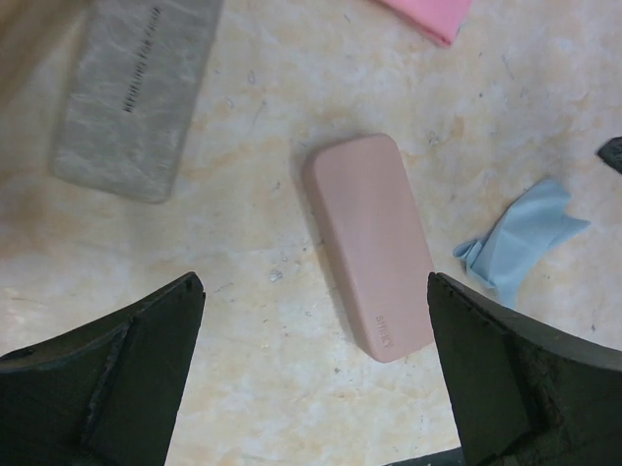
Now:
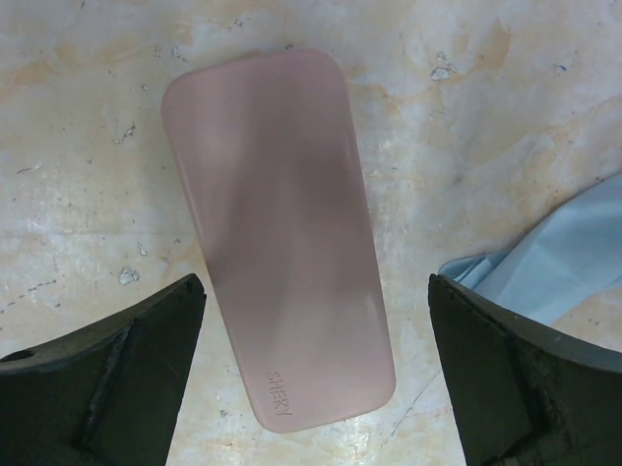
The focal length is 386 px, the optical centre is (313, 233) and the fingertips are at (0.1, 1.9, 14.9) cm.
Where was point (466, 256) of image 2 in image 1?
[466, 241]
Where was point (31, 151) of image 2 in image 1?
[222, 202]
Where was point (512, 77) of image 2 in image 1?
[469, 140]
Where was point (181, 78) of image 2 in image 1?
[313, 154]
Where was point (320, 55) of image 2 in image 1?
[386, 136]
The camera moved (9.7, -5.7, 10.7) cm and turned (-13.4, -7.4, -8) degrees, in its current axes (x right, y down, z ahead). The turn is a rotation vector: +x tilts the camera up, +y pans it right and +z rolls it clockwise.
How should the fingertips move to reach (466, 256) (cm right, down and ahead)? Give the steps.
Same point in image 1: (466, 241)
Lens distortion: small
Without the rotation = (466, 241) rotated by (13.4, 7.4, 8) degrees = (534, 174)
Parallax in y = 174 − 256 = -82 px
Pixels from centre = 174 − 233 = -59 px
Depth = (focal length × move down − pixels from centre × move ahead) ÷ parallax = (386 × (-5.7) − (-59) × 10.7) ÷ (-82) = (-2200.2 − (-631.3)) ÷ (-82) = -1568.9 ÷ (-82) = 19.1 cm
Right of the camera = (x − centre x) × depth ÷ focal length = (466 − 313) × 19.1 ÷ 386 = 7.6 cm
Down from the camera = (y − centre y) × depth ÷ focal length = (256 − 233) × 19.1 ÷ 386 = 1.1 cm
Offset = (right, down, depth) − fingertips = (7.6, 1.1, 19.1) − (0.1, 1.9, 14.9) = (7.5, -0.8, 4.2) cm
Would closing now pinch that exact spot? no
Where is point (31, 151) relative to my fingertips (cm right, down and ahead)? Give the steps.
Same point in image 1: (222, 202)
Lens distortion: small
Without the rotation = (222, 202) rotated by (13.4, 7.4, 8) degrees = (282, 100)
Parallax in x = 282 − 31 = 251 px
Pixels from centre = 282 − 313 = -31 px
Depth = (focal length × move right − pixels from centre × move ahead) ÷ parallax = (386 × 9.7 − (-31) × 10.7) ÷ 251 = (3744.2 − (-331.7)) ÷ 251 = 4075.9 ÷ 251 = 16.2 cm
Right of the camera ≈ -12.0 cm
Down from the camera ≈ -3.5 cm
Offset = (right, down, depth) − fingertips = (-12.0, -3.5, 16.2) − (0.1, 1.9, 14.9) = (-12.1, -5.4, 1.3) cm
Would closing now pinch that exact spot? no
